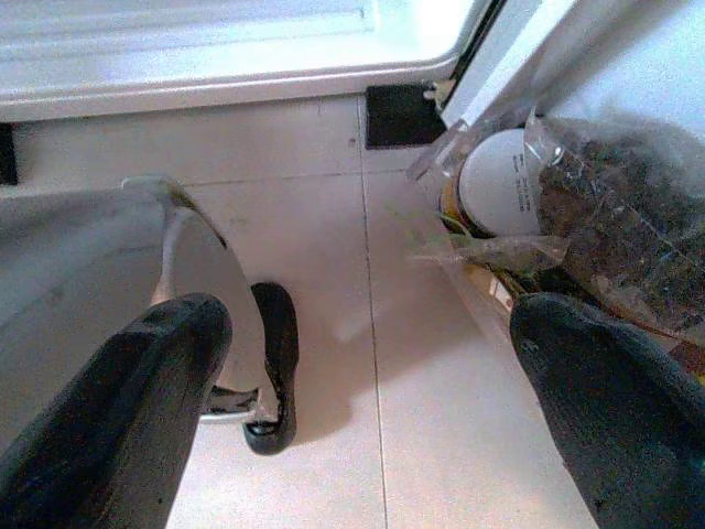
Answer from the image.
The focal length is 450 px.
Q: how much further back is the spot at 31,34 compared to the white-lidded container at 502,182
In cm, please. Just the number.
A: 13.7
Q: Depth estimate for the pale tiled floor at 442,442, please. In cm, please. Just the number.
A: 55.0
Q: Give the depth of the spot at 324,60 relative to the camera. In cm, please. Just the number.
A: 45.8
Q: Does the spot at 282,374 appear deeper in the image than the spot at 107,390? (yes/no)
A: yes
Q: Tell me how much more distant the spot at 342,149 is than the spot at 366,56. In cm, please. Just the number.
A: 11.7
Q: What's the depth to the spot at 379,283? In cm, please. Just the number.
A: 56.7
Q: I'm wondering how far the pale tiled floor at 442,442 is from the white-lidded container at 502,182. In cm, please. Just the number.
A: 36.4
